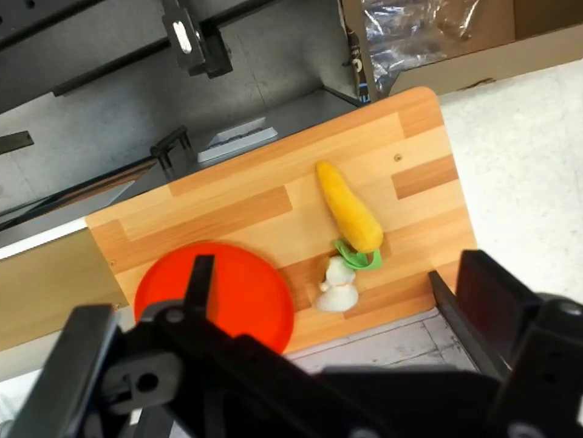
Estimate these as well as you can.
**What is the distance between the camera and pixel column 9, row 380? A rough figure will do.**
57 centimeters

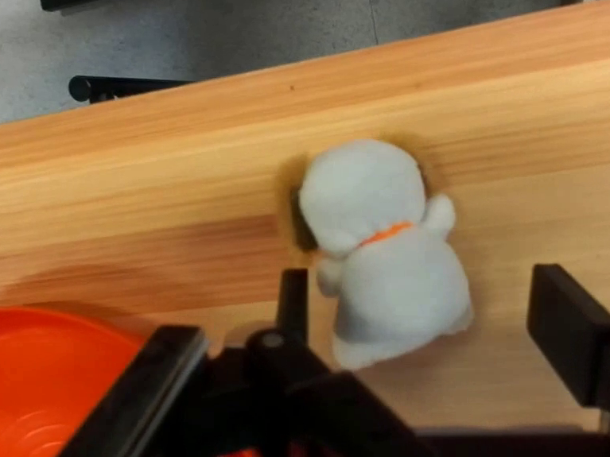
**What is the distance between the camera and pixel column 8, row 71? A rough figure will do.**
87 centimeters

